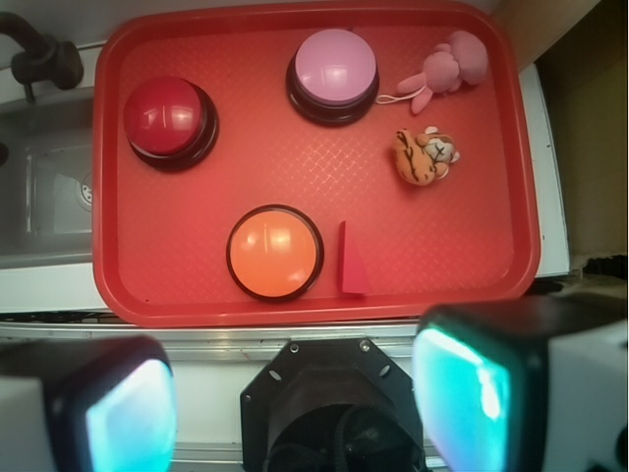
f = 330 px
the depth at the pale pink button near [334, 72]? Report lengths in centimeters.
The camera is 27.9 cm from the pale pink button near [334, 72].
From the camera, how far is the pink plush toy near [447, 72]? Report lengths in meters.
Its depth is about 0.291 m.
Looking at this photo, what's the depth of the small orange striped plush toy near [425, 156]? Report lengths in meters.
Its depth is about 0.279 m.
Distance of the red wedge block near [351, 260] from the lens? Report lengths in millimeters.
Estimated at 278 mm.
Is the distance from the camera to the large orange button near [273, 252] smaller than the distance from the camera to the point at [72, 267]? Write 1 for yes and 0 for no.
1
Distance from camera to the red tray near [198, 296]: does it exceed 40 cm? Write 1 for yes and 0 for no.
0
